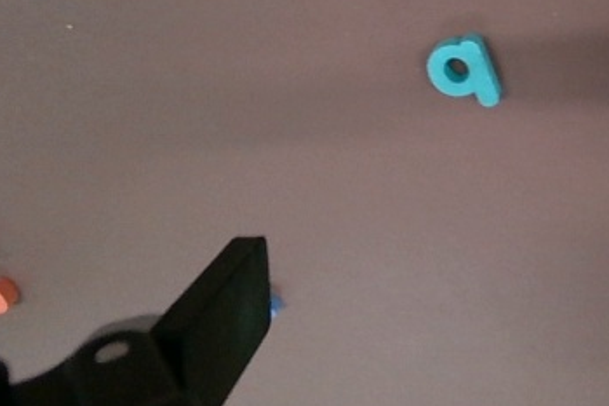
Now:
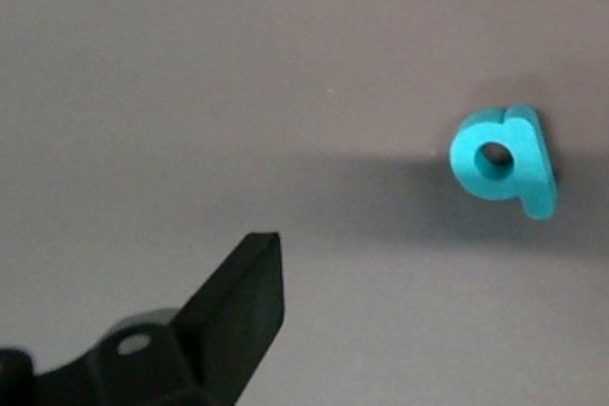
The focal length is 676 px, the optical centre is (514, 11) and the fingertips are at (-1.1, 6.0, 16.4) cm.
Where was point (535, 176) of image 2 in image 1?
[483, 77]
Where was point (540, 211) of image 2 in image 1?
[490, 101]
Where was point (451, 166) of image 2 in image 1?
[428, 74]
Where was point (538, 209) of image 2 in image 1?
[488, 100]
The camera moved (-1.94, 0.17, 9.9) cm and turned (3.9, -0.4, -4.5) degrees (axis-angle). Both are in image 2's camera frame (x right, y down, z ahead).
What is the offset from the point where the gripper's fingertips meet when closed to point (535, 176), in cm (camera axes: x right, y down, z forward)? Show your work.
Same point in image 1: (483, 77)
Lens distortion: small
Corrected for the turn = (483, 77) rotated by (-3.9, 0.4, 4.5) degrees = (481, 121)
Shift in y = 121 − 176 = -55 px
Pixels from centre = 121 − 11 = 110 px
Depth = (focal length × move down − pixels from centre × move ahead) / shift = (676 × 0.17 − 110 × 9.9) / (-55) = (114.92 − 1089) / (-55) = -974.08 / (-55) = 17.7 cm
Right of the camera = (x − centre x) × depth / focal length = (535 − 514) × 17.7 / 676 = 0.5 cm
Down from the camera = (y − centre y) × depth / focal length = (176 − 11) × 17.7 / 676 = 4.3 cm
Offset = (right, down, depth) − fingertips = (0.5, 4.3, 17.7) − (-1.1, 6.0, 16.4) = (1.6, -1.7, 1.3) cm
Is that point where the fingertips would close? maybe
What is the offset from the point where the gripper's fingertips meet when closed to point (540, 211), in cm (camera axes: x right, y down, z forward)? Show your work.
Same point in image 1: (490, 101)
Lens distortion: small
Corrected for the turn = (490, 101) rotated by (-3.9, 0.4, 4.5) degrees = (486, 146)
Shift in y = 146 − 211 = -65 px
Pixels from centre = 146 − 11 = 135 px
Depth = (focal length × move down − pixels from centre × move ahead) / shift = (676 × 0.17 − 135 × 9.9) / (-65) = (114.92 − 1336.5) / (-65) = -1221.58 / (-65) = 18.8 cm
Right of the camera = (x − centre x) × depth / focal length = (540 − 514) × 18.8 / 676 = 0.7 cm
Down from the camera = (y − centre y) × depth / focal length = (211 − 11) × 18.8 / 676 = 5.6 cm
Offset = (right, down, depth) − fingertips = (0.7, 5.6, 18.8) − (-1.1, 6.0, 16.4) = (1.8, -0.4, 2.4) cm
Is that point where the fingertips would close? no
